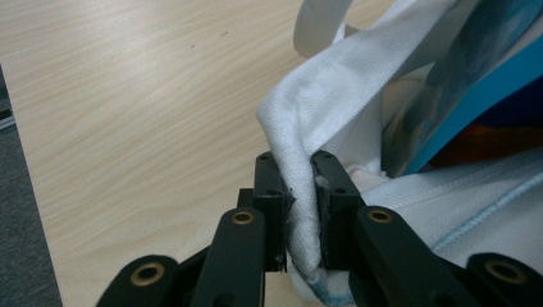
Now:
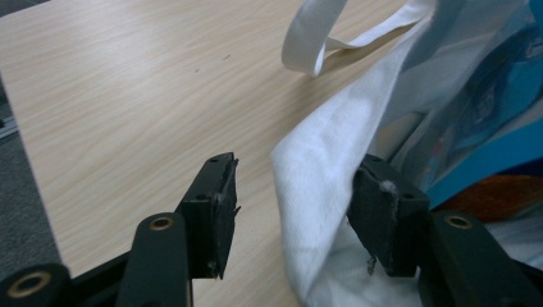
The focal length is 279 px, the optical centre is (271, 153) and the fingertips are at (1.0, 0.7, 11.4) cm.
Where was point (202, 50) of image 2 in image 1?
[200, 27]
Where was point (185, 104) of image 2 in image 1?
[179, 77]
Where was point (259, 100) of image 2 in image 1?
[255, 75]
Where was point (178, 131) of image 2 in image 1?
[171, 103]
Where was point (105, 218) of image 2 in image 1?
[90, 186]
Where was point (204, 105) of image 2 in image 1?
[198, 79]
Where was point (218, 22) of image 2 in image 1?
[218, 1]
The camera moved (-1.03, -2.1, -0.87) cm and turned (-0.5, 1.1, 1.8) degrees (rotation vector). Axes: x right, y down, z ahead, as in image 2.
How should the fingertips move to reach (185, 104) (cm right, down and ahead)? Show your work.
In image 1: (179, 77)
Lens distortion: small
With the camera's turn undone = (179, 77) rotated by (0.5, -1.1, -1.8) degrees = (170, 77)
Shift in y = 77 - 104 = -27 px
Pixels from centre = 77 - 153 = -76 px
Depth = (focal length × move down - pixels from centre × move ahead) / shift = (279 × (-2.1) - (-76) × (-0.87)) / (-27) = (-585.9 - 66.12) / (-27) = -652.02 / (-27) = 24.1 cm
Right of the camera = (x - centre x) × depth / focal length = (185 - 271) × 24.1 / 279 = -7.4 cm
Down from the camera = (y - centre y) × depth / focal length = (104 - 153) × 24.1 / 279 = -4.2 cm
From the fingertips = (right, down, depth) - fingertips = (-7.4, -4.2, 24.1) - (1.0, 0.7, 11.4) = (-8.4, -4.9, 12.7) cm
Is that point where the fingertips would close? no
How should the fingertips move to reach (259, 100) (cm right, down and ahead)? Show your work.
In image 1: (255, 75)
Lens distortion: small
With the camera's turn undone = (255, 75) rotated by (0.5, -1.1, -1.8) degrees = (247, 73)
Shift in y = 73 - 100 = -27 px
Pixels from centre = 73 - 153 = -80 px
Depth = (focal length × move down - pixels from centre × move ahead) / shift = (279 × (-2.1) - (-80) × (-0.87)) / (-27) = (-585.9 - 69.6) / (-27) = -655.5 / (-27) = 24.3 cm
Right of the camera = (x - centre x) × depth / focal length = (259 - 271) × 24.3 / 279 = -1.0 cm
Down from the camera = (y - centre y) × depth / focal length = (100 - 153) × 24.3 / 279 = -4.6 cm
From the fingertips = (right, down, depth) - fingertips = (-1.0, -4.6, 24.3) - (1.0, 0.7, 11.4) = (-2.0, -5.3, 12.9) cm
Is that point where the fingertips would close? no
